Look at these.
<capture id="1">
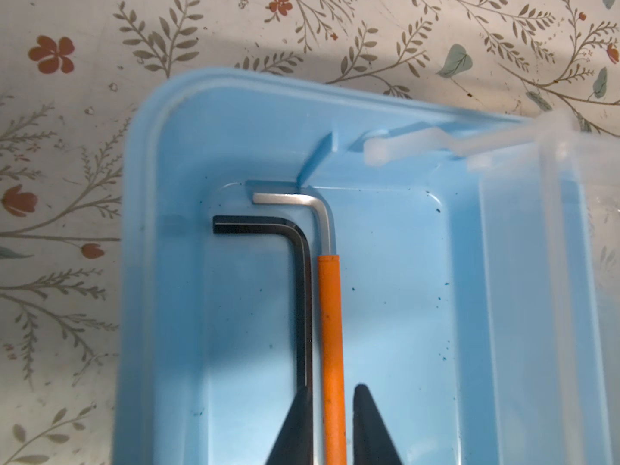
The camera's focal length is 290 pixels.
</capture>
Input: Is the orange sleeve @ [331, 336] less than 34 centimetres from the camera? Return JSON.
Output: {"result": true}
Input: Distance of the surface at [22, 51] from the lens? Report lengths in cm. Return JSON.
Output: {"result_cm": 13.2}
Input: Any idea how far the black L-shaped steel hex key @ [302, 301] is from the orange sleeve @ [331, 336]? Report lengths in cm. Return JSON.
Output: {"result_cm": 2.1}
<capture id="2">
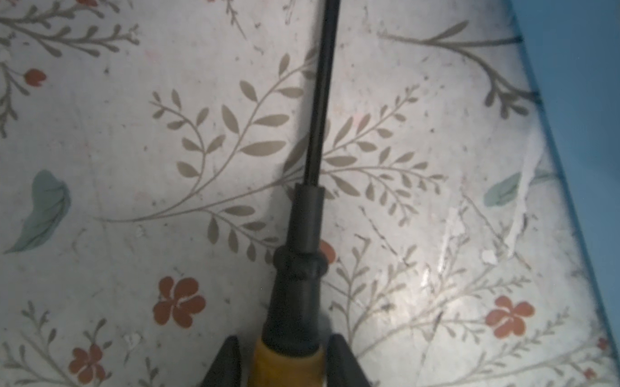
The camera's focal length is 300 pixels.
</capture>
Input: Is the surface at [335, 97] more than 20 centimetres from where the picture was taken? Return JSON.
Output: {"result": false}
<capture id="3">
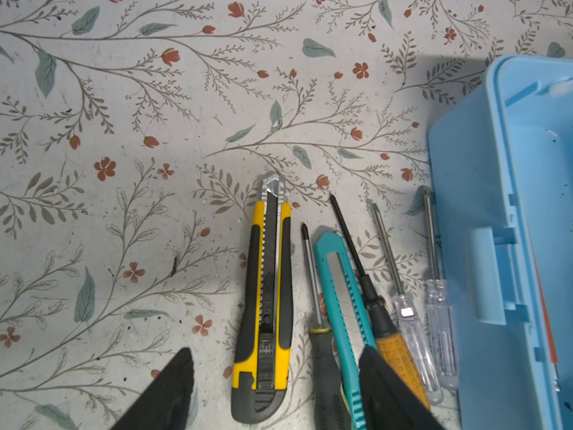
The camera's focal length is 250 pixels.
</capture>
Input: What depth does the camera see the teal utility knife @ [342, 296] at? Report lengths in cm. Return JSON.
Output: {"result_cm": 20.3}
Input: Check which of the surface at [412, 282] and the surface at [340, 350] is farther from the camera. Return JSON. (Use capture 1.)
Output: {"result": "surface at [412, 282]"}
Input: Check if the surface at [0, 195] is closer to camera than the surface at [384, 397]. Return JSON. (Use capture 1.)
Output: {"result": true}
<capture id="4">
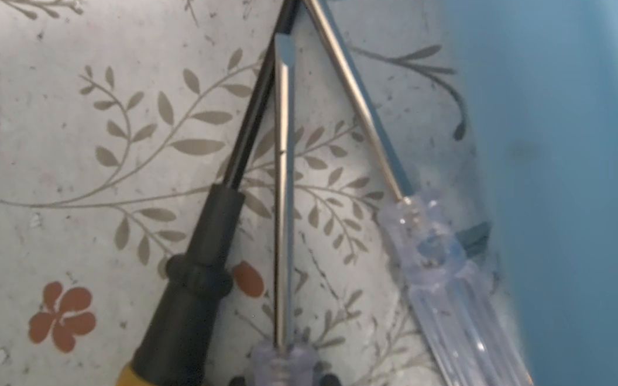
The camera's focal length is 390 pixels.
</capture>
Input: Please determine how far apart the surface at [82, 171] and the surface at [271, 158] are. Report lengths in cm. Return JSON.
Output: {"result_cm": 5.0}
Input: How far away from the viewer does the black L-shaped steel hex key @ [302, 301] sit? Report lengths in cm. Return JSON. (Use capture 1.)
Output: {"result_cm": 14.3}
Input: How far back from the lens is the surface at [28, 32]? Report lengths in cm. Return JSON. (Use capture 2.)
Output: {"result_cm": 8.1}
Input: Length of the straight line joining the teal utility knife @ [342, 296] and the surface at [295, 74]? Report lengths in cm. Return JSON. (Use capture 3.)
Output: {"result_cm": 18.5}
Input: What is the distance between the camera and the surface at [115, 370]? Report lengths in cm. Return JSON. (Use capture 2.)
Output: {"result_cm": 9.6}
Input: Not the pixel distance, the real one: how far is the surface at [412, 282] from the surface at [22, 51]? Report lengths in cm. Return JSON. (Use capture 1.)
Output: {"result_cm": 20.6}
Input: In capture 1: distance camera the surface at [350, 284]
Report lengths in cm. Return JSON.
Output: {"result_cm": 15.3}
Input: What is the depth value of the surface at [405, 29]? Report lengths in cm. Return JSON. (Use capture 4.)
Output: {"result_cm": 10.6}
